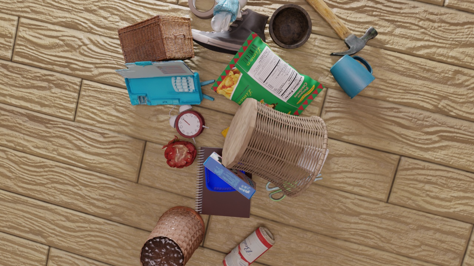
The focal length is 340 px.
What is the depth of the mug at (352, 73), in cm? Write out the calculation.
Opposite edges: (340, 58), (365, 87)
Physical size: about 10.8 cm
Size in the image = sqrt((365 - 340)^2 + (87 - 58)^2) = 38 px
Depth = focal length * physical size / size in the image = 340 * 10.8 / 38 = 96.6 cm
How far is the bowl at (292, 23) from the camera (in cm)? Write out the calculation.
Opposite edges: (290, 3), (290, 49)
Physical size: about 12.9 cm
Size in the image = 49 - 3 = 46 px
Depth = focal length * physical size / size in the image = 340 * 12.9 / 46 = 95.3 cm
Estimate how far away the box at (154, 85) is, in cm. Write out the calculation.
Opposite edges: (125, 84), (200, 82)
Physical size: about 21.4 cm
Size in the image = sqrt((200 - 125)^2 + (84 - 82)^2) = 75 px
Depth = focal length * physical size / size in the image = 340 * 21.4 / 75 = 97.0 cm
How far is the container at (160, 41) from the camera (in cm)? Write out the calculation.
Opposite edges: (119, 40), (192, 36)
Physical size: about 20.5 cm
Size in the image = sqrt((192 - 119)^2 + (40 - 36)^2) = 73 px
Depth = focal length * physical size / size in the image = 340 * 20.5 / 73 = 95.5 cm
